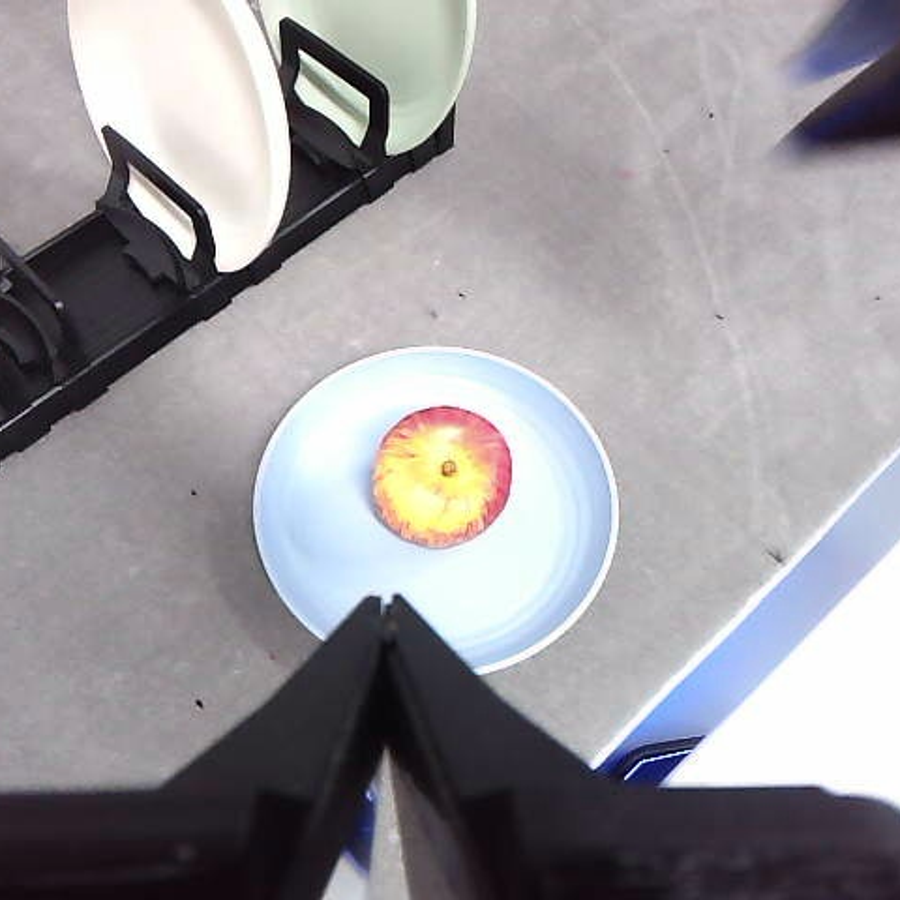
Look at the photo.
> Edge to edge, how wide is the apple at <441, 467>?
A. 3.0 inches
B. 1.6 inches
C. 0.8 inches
A.
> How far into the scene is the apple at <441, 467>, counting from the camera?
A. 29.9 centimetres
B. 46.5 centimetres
B.
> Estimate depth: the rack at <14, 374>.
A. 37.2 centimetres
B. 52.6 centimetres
B.
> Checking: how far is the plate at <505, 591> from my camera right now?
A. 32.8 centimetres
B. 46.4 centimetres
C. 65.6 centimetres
B.
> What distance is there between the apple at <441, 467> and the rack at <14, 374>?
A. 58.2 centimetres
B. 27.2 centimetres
B.
